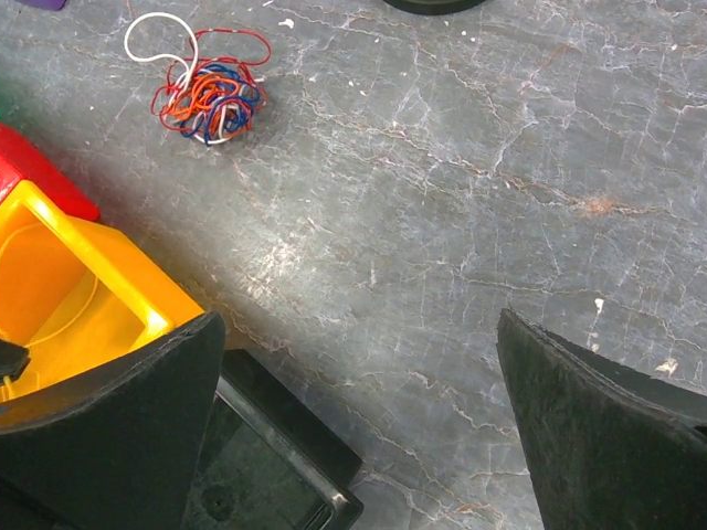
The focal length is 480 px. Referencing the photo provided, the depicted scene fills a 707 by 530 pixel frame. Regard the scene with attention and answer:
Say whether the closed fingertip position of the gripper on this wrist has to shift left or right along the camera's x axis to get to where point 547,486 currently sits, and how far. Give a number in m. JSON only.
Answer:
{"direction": "right", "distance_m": 0.044}

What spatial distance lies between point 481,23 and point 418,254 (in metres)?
0.152

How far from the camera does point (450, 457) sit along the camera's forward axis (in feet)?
0.886

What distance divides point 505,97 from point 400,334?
158 millimetres

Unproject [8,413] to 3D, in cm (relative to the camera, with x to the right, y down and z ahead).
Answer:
(-5.2, 2.3, 7.3)

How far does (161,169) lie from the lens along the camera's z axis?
0.330m

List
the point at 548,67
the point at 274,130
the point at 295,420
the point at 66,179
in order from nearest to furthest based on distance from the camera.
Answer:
the point at 295,420, the point at 548,67, the point at 274,130, the point at 66,179

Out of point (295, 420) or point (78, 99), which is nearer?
point (295, 420)

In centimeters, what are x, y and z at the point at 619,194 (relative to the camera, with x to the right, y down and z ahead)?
(15.3, -4.0, 27.0)

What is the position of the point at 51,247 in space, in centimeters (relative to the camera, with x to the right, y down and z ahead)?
(-18.0, -1.0, 28.7)

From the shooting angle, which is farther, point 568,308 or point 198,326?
point 568,308

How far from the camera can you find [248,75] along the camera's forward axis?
312mm

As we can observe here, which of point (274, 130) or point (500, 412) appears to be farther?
point (274, 130)

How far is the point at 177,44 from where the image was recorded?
0.340 metres

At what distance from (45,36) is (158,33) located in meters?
0.095

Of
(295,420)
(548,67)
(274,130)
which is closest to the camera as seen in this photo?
(295,420)

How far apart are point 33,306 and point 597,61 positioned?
0.382 meters

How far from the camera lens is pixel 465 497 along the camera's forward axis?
26.6 cm

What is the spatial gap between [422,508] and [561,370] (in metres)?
0.205

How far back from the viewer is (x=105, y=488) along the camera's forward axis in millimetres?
83

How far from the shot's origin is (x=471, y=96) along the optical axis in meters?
0.294

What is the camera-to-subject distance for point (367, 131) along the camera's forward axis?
0.304 m

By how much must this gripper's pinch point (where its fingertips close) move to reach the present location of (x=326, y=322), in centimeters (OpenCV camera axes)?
(-1.8, 1.8, 14.5)

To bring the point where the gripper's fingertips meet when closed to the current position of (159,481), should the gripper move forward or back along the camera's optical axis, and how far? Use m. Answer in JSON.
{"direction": "back", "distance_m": 0.046}

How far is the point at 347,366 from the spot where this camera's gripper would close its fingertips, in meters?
0.145

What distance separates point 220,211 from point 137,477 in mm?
240

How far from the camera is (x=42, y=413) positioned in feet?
0.238
